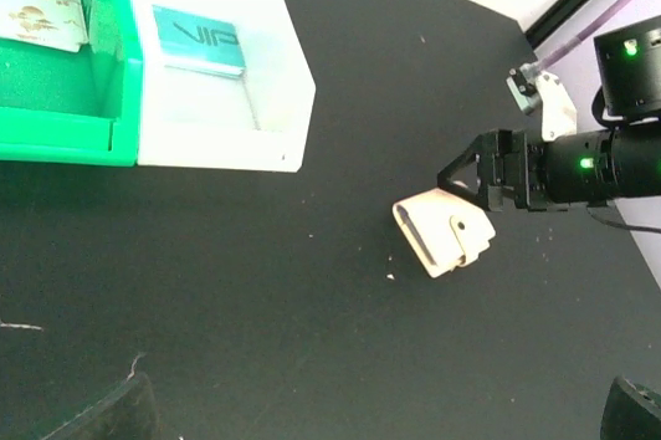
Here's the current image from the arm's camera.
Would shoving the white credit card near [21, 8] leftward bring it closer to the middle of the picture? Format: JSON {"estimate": "no"}
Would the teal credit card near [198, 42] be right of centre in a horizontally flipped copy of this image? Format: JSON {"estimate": "yes"}
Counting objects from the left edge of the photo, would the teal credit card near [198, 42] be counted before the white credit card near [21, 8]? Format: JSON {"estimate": "no"}
